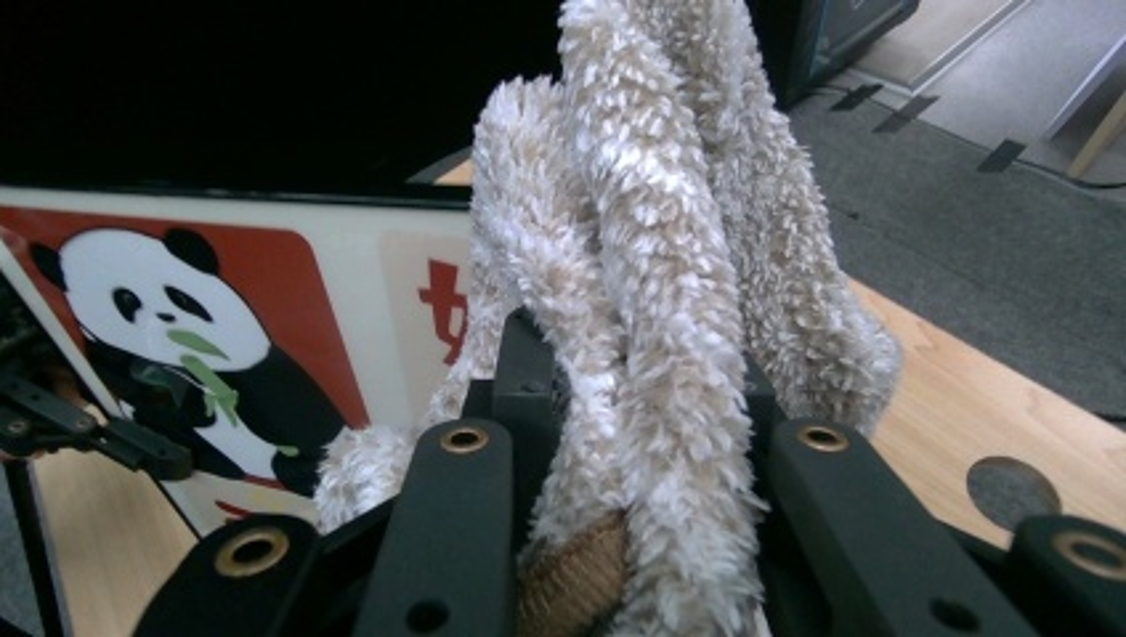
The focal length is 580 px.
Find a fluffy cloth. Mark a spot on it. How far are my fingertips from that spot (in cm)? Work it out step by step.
Where the fingertips would meet: pixel (606, 351), depth ~ 11.2 cm
Fluffy cloth: pixel (651, 218), depth ~ 7.9 cm
Ahead = object depth - fingertip depth = 7.9 - 11.2 = -3.3 cm
Right of the fingertips ~ 0.4 cm
Down from the fingertips ~ -2.0 cm
Distance = sqrt(ahead**2 + right**2 + down**2) = sqrt((-3.3)**2 + 0.4**2 + (-2.0)**2) = 3.9 cm
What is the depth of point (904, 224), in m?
1.308
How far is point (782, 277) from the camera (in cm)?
9.5
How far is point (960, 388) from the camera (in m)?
0.400
